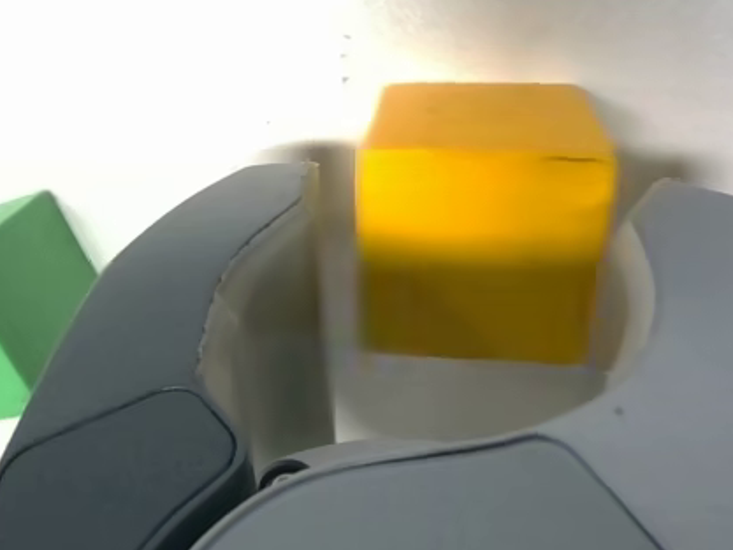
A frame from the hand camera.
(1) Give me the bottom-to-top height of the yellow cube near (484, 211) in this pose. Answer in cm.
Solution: 5 cm
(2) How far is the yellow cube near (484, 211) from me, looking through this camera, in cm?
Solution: 10 cm
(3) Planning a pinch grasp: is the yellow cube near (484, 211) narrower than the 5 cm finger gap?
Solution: yes
